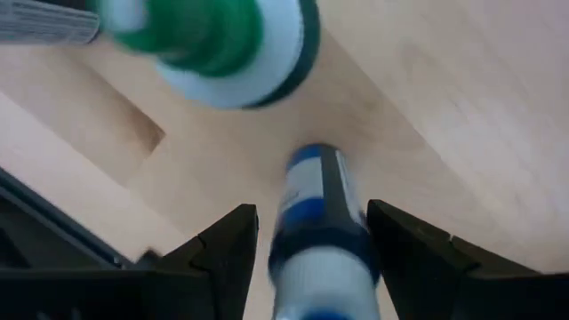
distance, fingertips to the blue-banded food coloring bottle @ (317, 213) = 0.7 inches
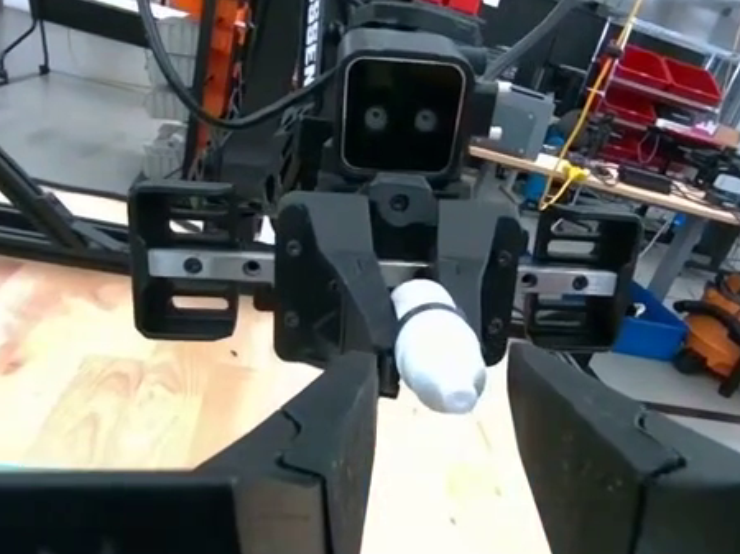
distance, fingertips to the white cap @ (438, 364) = 0.3 inches
